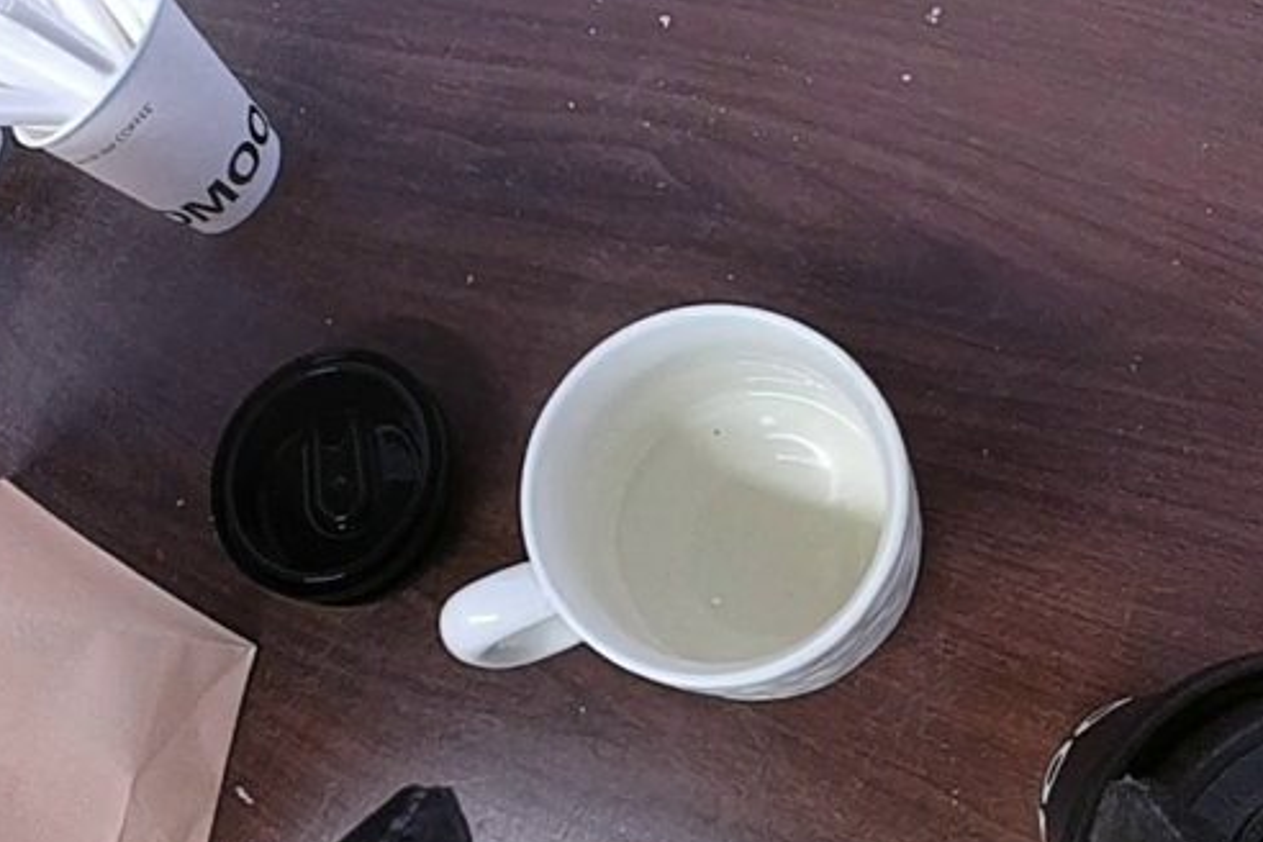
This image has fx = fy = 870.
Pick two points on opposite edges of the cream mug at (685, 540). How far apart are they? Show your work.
Actual size: about 8.8 cm
Endpoints: (668, 683), (715, 306)
Apparent size = sqrt((715 - 668)^2 + (683 - 306)^2) = 380 px
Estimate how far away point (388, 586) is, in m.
0.268
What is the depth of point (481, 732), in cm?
26.7
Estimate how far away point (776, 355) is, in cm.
21.3
